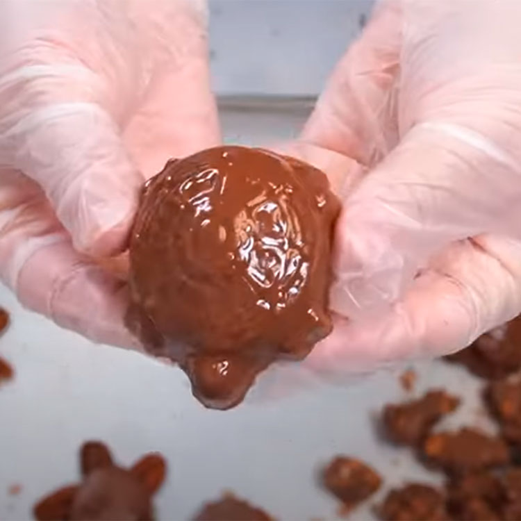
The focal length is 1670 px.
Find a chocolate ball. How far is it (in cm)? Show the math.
Location: (233, 265)
Opposite edges: (205, 405), (253, 149)
Apparent size = √((253 − 205)² + (405 − 149)²) = 260 px
Actual size ≈ 8.0 cm
Distance = focal length × actual size / apparent size = 1670 × 8.0 / 260 = 51.4 cm
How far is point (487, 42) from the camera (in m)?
0.578
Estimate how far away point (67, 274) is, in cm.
57.5
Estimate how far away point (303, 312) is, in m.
0.514
